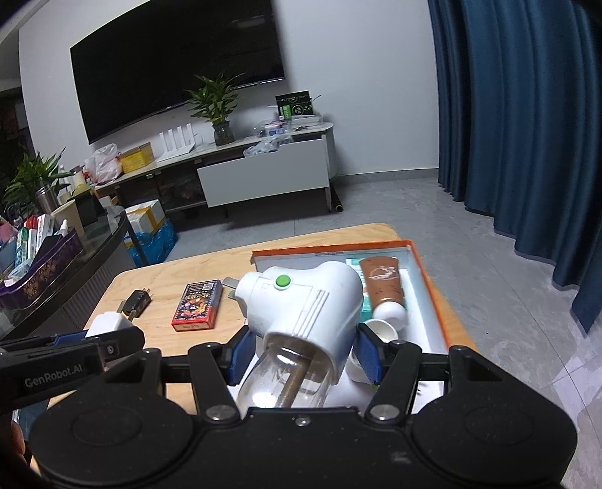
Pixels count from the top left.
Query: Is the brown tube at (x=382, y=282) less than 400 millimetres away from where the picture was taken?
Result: yep
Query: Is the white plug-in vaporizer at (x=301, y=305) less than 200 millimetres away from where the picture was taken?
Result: yep
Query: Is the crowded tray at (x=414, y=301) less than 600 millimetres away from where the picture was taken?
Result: yep
